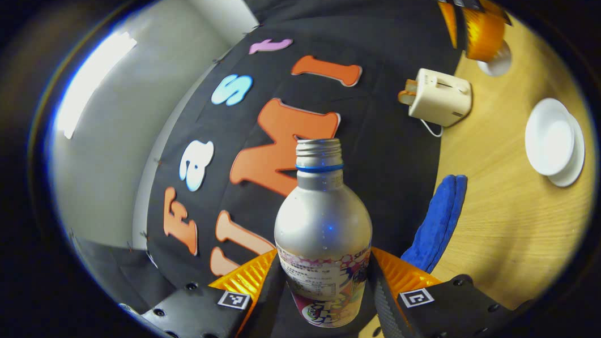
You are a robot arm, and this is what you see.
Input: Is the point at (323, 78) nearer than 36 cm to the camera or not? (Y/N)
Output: N
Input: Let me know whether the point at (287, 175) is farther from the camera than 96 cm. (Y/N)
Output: N
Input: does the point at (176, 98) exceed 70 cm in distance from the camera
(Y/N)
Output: Y
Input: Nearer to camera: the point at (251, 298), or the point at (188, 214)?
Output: Closer: the point at (251, 298)
